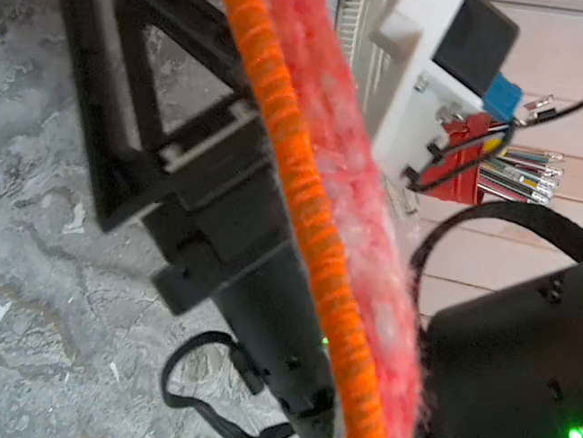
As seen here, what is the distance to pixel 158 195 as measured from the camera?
0.158 m

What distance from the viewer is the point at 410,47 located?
0.630 feet

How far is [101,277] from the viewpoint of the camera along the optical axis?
0.951 ft

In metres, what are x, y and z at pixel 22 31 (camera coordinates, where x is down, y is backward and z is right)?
(-0.063, -0.226, -0.093)

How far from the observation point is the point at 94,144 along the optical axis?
166 mm

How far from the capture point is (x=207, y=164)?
155 mm

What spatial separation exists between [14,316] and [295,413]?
0.122 m

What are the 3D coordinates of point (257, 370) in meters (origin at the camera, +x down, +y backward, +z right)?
(0.044, -0.195, -0.009)

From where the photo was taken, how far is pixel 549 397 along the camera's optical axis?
156mm

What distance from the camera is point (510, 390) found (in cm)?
16.2

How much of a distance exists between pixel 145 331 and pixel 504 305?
0.207 meters

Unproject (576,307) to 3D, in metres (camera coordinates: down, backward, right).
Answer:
(0.023, -0.159, 0.079)

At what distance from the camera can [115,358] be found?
312mm

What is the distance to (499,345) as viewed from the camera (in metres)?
0.168

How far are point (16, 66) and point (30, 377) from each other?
0.385 feet
